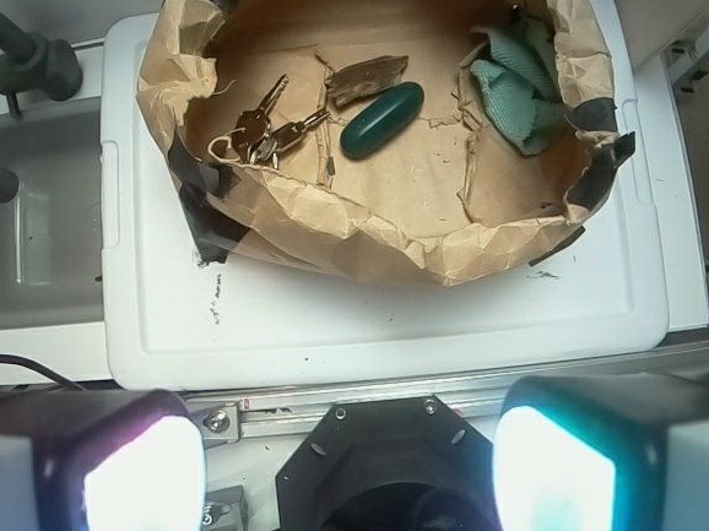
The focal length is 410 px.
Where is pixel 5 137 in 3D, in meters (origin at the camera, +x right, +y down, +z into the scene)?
(-0.293, -0.108, 0.306)

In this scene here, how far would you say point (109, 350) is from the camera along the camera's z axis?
0.929ft

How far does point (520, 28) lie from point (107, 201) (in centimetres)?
32.5

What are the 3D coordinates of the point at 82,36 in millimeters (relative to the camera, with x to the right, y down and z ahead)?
(-228, -194, 313)

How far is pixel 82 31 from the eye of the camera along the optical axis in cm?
31.3

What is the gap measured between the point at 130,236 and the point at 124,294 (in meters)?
0.044

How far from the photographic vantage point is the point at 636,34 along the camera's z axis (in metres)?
0.301

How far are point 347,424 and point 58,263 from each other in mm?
258

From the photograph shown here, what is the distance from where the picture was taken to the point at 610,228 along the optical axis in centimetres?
30.0

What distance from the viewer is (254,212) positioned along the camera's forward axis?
18.9cm

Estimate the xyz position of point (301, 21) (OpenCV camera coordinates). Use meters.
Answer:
(-0.040, -0.186, 0.302)

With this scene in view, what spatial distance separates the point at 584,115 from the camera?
197 mm

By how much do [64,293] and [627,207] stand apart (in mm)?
438

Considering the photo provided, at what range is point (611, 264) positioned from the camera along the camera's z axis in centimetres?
29.8

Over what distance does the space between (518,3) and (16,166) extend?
39.9cm

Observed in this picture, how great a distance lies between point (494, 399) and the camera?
288mm

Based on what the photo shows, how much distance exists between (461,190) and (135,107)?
0.257 m

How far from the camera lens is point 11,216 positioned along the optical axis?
305 millimetres
